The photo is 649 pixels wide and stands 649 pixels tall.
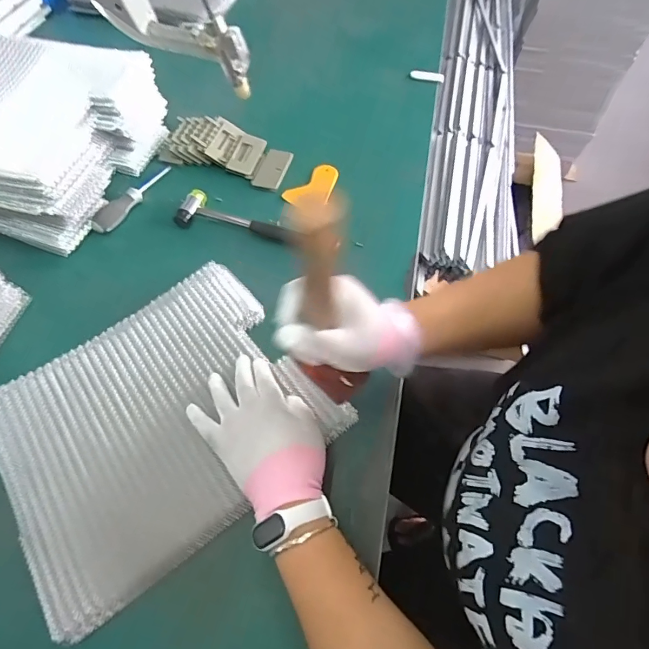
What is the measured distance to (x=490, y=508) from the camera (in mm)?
318

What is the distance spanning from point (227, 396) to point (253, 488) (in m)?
0.10

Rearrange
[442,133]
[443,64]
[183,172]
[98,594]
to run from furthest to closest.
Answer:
[443,64]
[442,133]
[183,172]
[98,594]

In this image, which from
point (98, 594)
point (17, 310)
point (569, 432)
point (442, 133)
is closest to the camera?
point (569, 432)

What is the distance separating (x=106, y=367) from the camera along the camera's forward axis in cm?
50.9

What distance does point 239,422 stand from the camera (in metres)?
0.45

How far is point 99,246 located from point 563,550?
25.57 inches

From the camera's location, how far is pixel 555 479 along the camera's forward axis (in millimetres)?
287

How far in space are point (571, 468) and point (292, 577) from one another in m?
0.23

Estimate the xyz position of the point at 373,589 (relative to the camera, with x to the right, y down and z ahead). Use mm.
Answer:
(41, 218, 354)

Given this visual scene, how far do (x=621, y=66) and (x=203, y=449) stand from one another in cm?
177.2

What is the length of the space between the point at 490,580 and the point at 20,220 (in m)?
0.71

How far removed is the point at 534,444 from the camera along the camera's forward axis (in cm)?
29.9

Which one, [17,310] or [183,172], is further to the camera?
[183,172]

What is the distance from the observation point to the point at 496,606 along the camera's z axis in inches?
10.64

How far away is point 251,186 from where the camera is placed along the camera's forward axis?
67.0cm

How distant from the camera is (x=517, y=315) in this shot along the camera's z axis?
42.1 centimetres

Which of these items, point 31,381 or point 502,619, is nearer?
point 502,619

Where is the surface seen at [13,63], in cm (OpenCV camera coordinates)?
(-46.3, -38.8, 64.1)

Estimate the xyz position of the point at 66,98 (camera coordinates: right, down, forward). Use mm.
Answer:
(-355, -312, 594)

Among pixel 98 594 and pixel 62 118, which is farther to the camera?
pixel 62 118

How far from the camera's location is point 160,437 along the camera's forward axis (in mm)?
464

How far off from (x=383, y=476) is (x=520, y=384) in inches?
6.77
